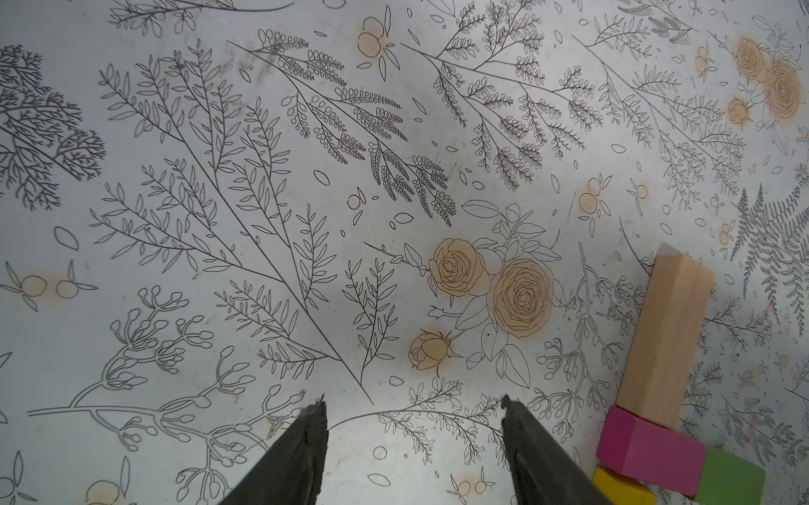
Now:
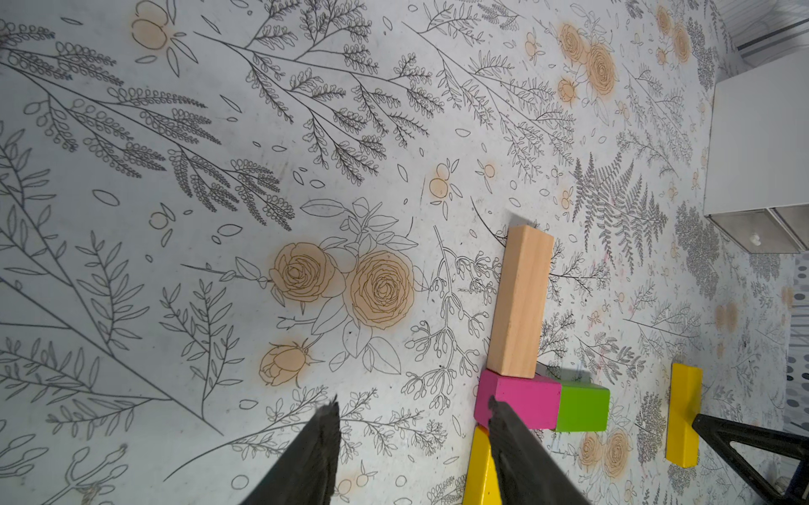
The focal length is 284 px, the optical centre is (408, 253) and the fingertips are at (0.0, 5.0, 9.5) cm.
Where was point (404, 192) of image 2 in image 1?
[554, 203]
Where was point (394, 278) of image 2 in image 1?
[534, 288]
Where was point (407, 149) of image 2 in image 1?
[562, 160]
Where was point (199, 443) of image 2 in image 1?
[354, 406]
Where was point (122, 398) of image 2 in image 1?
[308, 350]
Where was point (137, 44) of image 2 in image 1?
[360, 53]
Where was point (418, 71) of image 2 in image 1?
[581, 84]
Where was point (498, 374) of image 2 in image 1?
[635, 415]
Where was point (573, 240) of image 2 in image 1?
[729, 282]
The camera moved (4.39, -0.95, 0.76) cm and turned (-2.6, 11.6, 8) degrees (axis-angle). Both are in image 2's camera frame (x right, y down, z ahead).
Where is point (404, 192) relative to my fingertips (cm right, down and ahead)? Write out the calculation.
Match in image 1: (554, 203)
Lens distortion: small
Corrected for the turn = (554, 203) rotated by (2.6, -11.6, -8) degrees = (480, 179)
Parallax in x = 480 - 404 = 76 px
Pixels from centre = 480 - 408 = 72 px
Depth = (focal length * move right - pixels from centre * move ahead) / parallax = (284 * 4.39 - 72 * 0.76) / 76 = (1246.76 - 54.72) / 76 = 1192.04 / 76 = 15.7 cm
Right of the camera: about -0.2 cm
Down from the camera: about -3.2 cm
Offset = (right, down, depth) - fingertips = (-0.2, -3.2, 15.7) - (0.0, 5.0, 9.5) = (-0.2, -8.2, 6.2) cm
Between the fingers? no
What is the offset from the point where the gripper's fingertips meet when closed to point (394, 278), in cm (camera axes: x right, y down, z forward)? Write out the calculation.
Match in image 1: (534, 288)
Lens distortion: small
Corrected for the turn = (534, 288) rotated by (2.6, -11.6, -8) degrees = (472, 260)
Parallax in x = 472 - 394 = 78 px
Pixels from centre = 472 - 408 = 64 px
Depth = (focal length * move right - pixels from centre * move ahead) / parallax = (284 * 4.39 - 64 * 0.76) / 78 = (1246.76 - 48.64) / 78 = 1198.12 / 78 = 15.4 cm
Right of the camera: about -0.8 cm
Down from the camera: about 1.2 cm
Offset = (right, down, depth) - fingertips = (-0.8, 1.2, 15.4) - (0.0, 5.0, 9.5) = (-0.8, -3.8, 5.9) cm
Between the fingers? no
